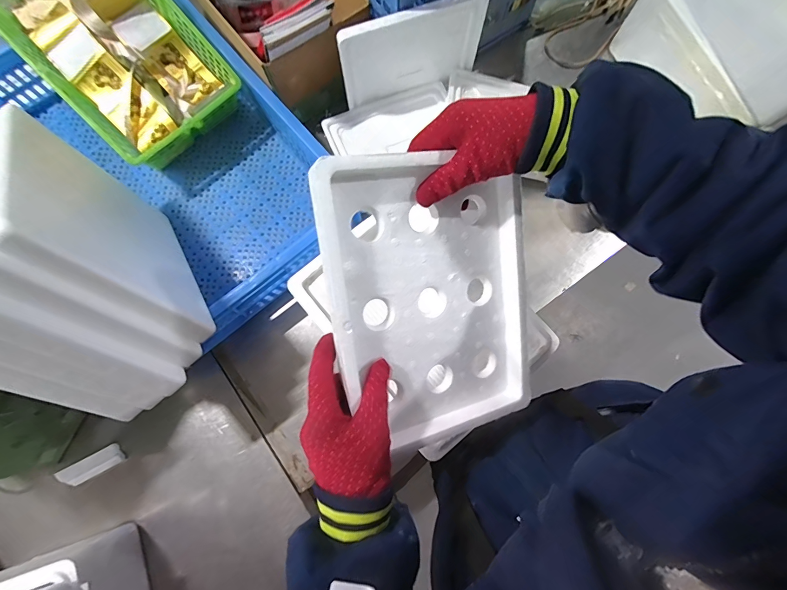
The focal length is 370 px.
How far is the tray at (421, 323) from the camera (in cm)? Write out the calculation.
Edges: (430, 152), (430, 459)
Real span ~ 28.7 cm
Span in the image = 459 - 152 = 307 px
Depth = focal length * real span / span in the image = 370 * 28.7 / 307 = 34.6 cm
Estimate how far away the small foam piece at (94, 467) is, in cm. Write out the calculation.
Edges: (60, 482), (122, 450)
Real span ~ 10.6 cm
Span in the image = sqrt((122 - 60)**2 + (482 - 450)**2) = 70 px
Depth = focal length * real span / span in the image = 370 * 10.6 / 70 = 56.0 cm
